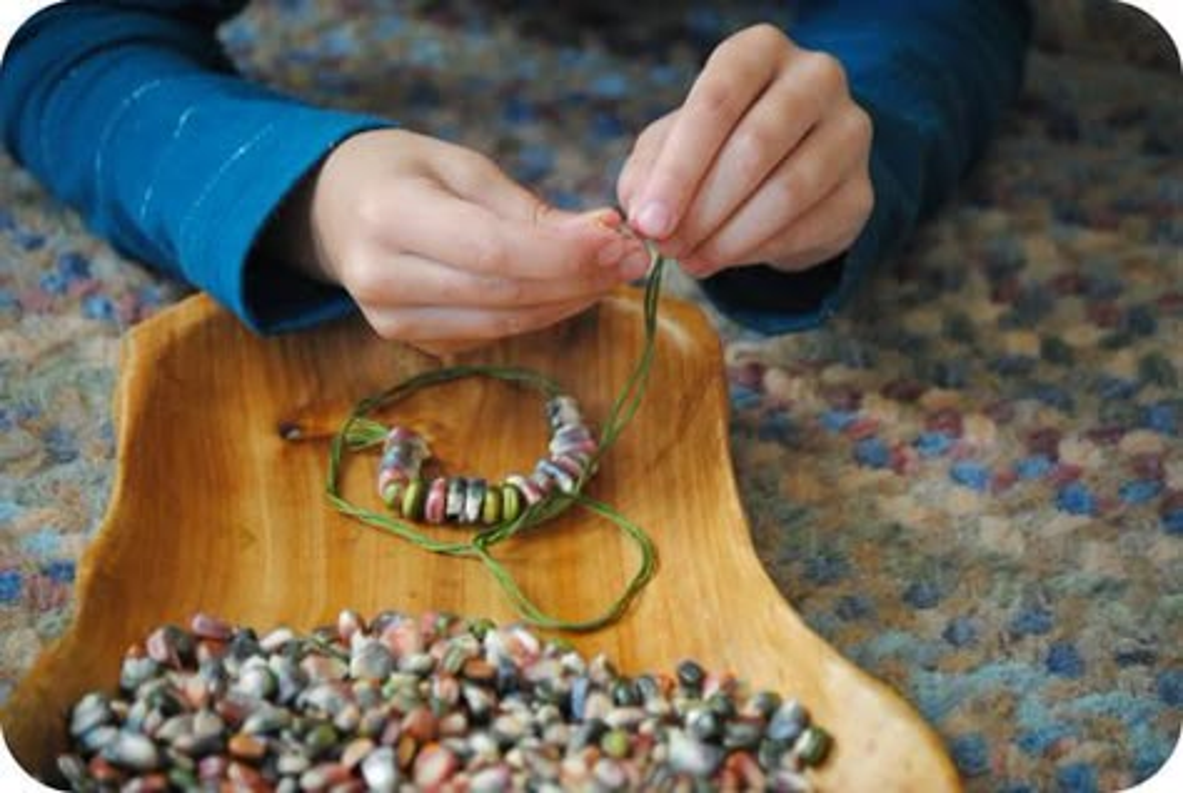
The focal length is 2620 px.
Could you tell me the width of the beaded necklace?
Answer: Approximately 0.090 meters
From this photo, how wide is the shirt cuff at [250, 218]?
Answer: Approximately 0.070 meters
